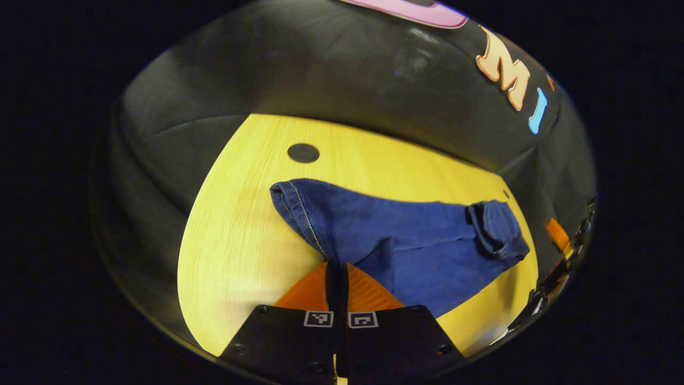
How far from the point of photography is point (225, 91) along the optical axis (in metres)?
0.22

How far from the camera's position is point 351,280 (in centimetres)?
10.8

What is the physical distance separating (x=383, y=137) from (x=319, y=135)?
0.549 feet

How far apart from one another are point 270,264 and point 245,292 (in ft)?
0.14

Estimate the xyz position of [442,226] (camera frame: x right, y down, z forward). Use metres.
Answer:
(0.159, 0.056, 0.235)

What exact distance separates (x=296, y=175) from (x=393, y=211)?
146 millimetres

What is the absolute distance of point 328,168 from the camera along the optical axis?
260 millimetres

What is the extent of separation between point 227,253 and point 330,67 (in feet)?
1.12

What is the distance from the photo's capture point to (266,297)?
11.7 centimetres

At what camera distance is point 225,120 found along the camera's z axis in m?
0.29

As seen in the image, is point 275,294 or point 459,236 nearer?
point 275,294

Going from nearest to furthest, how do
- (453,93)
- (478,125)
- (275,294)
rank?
(275,294) → (453,93) → (478,125)

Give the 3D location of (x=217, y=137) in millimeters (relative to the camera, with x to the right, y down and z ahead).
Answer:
(-301, -159, 309)

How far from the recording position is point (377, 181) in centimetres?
27.2

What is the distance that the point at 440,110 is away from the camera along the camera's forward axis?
299 millimetres

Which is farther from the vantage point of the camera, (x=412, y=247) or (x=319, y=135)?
(x=319, y=135)

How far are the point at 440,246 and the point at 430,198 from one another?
4.40 inches

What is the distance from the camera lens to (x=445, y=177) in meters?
0.37

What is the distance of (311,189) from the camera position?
0.20 meters

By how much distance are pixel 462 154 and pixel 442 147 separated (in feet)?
0.36

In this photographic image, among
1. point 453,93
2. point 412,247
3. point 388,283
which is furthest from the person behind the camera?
point 453,93

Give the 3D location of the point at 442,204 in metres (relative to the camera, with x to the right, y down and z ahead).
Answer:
(0.179, 0.018, 0.269)

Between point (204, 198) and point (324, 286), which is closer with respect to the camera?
point (324, 286)
